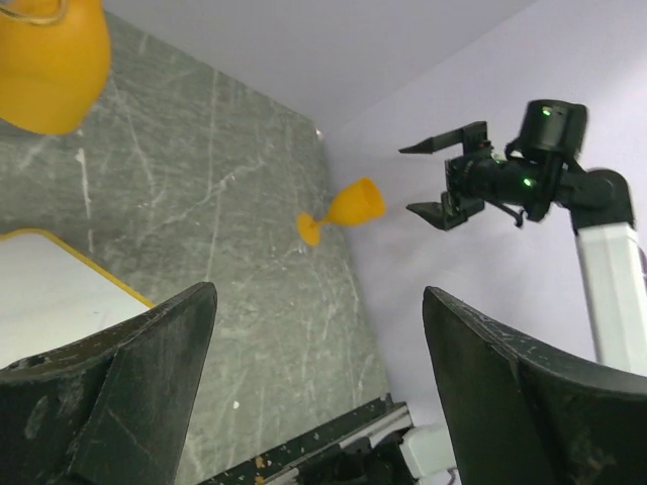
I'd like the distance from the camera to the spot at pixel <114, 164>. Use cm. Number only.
53.2
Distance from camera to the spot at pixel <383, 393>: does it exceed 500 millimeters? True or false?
true
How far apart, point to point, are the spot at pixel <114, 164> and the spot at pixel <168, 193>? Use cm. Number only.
8.2
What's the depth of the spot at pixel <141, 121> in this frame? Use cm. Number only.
59.5
